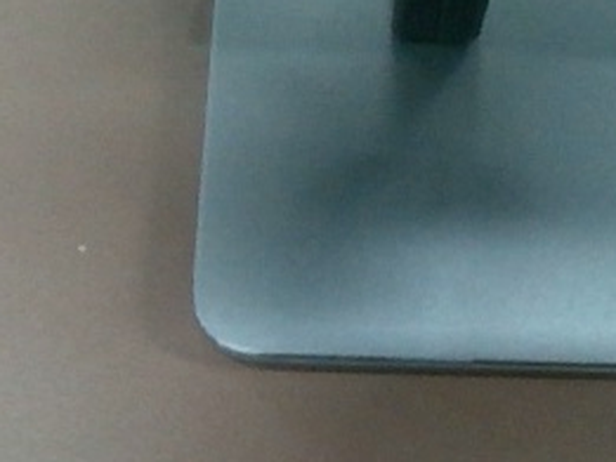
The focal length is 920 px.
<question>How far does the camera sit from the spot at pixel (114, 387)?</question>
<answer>Roughly 15.0 cm</answer>
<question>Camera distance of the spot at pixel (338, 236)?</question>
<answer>Roughly 14.8 cm</answer>
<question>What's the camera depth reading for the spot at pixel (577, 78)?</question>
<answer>Roughly 15.9 cm</answer>
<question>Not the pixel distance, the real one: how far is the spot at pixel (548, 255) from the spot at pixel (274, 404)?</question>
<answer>Roughly 5.1 cm</answer>
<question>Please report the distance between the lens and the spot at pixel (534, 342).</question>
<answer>Roughly 14.1 cm</answer>
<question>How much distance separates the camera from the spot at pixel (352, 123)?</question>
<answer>Roughly 15.6 cm</answer>
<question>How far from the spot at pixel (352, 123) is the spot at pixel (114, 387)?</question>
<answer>Roughly 5.9 cm</answer>
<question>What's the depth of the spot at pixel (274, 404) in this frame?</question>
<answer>Roughly 14.9 cm</answer>
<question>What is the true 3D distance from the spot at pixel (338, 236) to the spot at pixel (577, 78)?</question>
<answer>Roughly 5.1 cm</answer>
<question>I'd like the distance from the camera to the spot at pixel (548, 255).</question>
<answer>Roughly 14.7 cm</answer>
